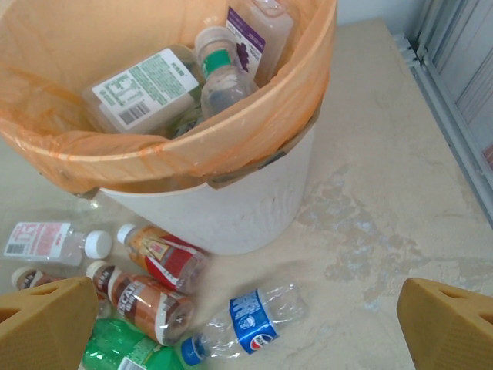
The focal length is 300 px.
Question: Which edge of the green-and-white label at [146, 89], right or left as the camera sees it, should a person grab to hold it at the end nearest the gripper?
Answer: right

Question: Would moving the green-and-white label at [146, 89] leftward in the camera view bring it horizontally closer to the purple label at [246, 31]?
Answer: no

Question: Discarding the one that sits higher in the picture, which of the green-and-white label at [146, 89] or the purple label at [246, 31] is kept?
Answer: the green-and-white label

